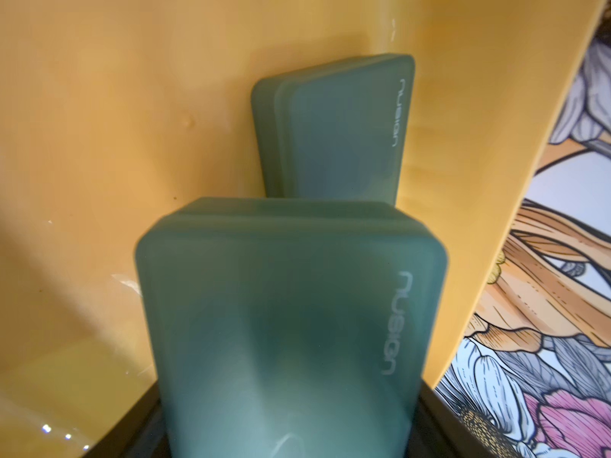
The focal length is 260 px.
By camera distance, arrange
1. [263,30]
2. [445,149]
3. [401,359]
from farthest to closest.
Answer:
[445,149] → [263,30] → [401,359]

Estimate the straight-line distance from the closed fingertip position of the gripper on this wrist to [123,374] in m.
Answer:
0.09

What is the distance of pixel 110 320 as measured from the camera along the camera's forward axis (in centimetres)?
10.5

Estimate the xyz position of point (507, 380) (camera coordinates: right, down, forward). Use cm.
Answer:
(19.3, 13.6, 26.3)

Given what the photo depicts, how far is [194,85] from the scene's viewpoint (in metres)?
0.09

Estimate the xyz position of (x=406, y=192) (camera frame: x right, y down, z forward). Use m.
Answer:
(0.062, -0.021, 0.164)

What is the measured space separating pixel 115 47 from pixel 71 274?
0.07 m

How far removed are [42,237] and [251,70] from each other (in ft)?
0.29

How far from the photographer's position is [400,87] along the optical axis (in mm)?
109

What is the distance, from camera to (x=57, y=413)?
109 millimetres

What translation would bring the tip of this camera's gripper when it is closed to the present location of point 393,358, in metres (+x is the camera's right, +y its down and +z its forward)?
(0.026, -0.019, -0.033)

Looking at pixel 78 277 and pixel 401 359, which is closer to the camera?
pixel 401 359

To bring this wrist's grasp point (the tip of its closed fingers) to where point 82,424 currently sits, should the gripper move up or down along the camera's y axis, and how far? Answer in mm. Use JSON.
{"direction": "down", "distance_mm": 40}

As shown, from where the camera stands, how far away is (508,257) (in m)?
0.20

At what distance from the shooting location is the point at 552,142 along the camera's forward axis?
0.470 ft

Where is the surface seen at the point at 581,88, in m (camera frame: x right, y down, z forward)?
(0.127, -0.061, 0.125)

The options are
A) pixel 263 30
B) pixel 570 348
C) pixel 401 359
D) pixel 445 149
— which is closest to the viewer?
pixel 401 359

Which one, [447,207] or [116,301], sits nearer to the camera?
[116,301]

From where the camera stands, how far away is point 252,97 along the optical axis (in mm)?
97

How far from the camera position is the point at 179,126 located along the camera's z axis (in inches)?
3.47

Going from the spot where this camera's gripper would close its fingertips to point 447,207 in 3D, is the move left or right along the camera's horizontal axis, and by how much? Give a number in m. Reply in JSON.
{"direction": "right", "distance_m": 0.085}

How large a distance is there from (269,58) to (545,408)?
338 mm

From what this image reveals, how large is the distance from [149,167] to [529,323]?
27.4 centimetres

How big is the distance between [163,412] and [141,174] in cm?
7.0

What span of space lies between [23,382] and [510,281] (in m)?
0.29

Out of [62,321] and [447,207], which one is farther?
[447,207]

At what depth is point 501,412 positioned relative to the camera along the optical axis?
0.976 ft
